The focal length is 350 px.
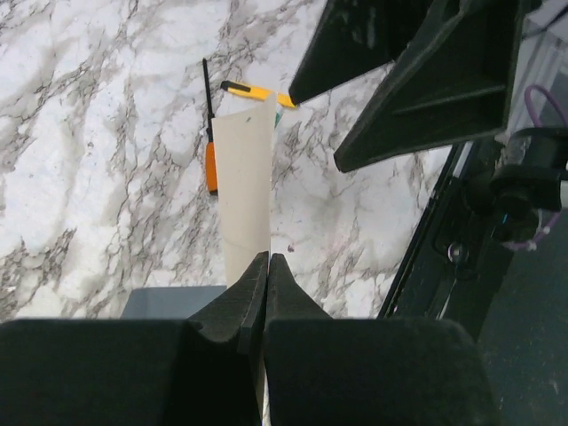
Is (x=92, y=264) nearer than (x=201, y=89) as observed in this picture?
Yes

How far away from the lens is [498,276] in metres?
0.480

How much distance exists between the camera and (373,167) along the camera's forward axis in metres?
0.478

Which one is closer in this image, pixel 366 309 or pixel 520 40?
pixel 520 40

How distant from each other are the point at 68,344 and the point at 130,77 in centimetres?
48.8

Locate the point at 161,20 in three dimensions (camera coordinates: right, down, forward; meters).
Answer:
(-0.169, -0.263, 0.461)

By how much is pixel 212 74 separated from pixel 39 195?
25.9cm

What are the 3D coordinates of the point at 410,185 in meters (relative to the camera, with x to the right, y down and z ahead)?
(0.172, -0.044, 0.483)

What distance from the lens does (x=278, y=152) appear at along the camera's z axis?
460mm

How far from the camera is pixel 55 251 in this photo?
0.400 m

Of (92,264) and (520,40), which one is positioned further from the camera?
(92,264)

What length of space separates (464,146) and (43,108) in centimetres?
56.6

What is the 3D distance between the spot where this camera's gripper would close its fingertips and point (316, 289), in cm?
30.4

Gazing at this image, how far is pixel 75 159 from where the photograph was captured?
418 mm

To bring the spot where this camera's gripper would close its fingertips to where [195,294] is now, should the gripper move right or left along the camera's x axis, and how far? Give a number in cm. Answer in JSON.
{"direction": "left", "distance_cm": 10.3}

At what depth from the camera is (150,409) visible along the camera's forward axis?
2.9cm

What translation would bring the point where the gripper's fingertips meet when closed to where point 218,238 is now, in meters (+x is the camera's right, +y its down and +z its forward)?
(-0.078, 0.007, 0.283)

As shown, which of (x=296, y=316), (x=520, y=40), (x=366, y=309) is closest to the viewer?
(x=296, y=316)

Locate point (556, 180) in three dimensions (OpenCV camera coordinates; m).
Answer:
(0.263, -0.036, 0.336)

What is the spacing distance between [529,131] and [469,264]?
0.183 meters

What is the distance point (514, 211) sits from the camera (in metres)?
0.388

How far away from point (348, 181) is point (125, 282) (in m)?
0.306

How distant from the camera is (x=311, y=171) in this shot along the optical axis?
0.463 m

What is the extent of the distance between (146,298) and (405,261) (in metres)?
0.331

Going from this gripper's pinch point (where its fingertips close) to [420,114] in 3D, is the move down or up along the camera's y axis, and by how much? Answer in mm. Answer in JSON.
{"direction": "up", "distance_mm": 68}

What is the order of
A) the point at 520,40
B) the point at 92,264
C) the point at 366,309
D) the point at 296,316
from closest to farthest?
the point at 296,316 → the point at 520,40 → the point at 92,264 → the point at 366,309

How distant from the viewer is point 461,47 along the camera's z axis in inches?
5.88
